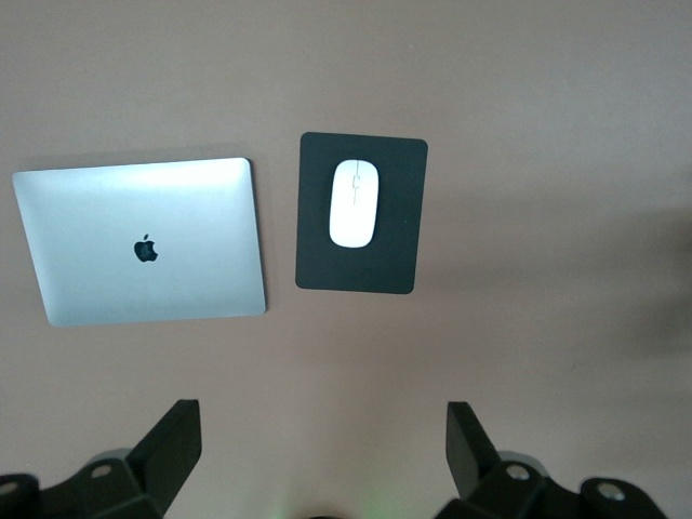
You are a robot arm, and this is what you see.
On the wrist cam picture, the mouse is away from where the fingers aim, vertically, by 14 centimeters up.
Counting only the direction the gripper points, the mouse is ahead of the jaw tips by 38 centimeters.
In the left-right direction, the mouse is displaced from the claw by 2 centimeters right.
